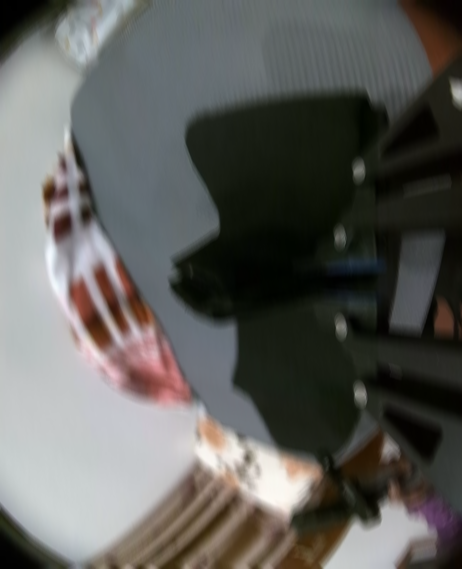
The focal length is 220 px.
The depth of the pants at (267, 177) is 169mm.
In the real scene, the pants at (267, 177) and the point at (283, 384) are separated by 299mm, point to point.
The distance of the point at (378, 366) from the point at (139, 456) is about 1046mm.
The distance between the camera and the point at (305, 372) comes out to 280mm.
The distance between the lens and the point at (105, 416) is 548mm.
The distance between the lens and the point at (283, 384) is 324mm.
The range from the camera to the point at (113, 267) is 420mm.
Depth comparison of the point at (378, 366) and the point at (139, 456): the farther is the point at (139, 456).
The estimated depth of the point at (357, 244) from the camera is 74mm.
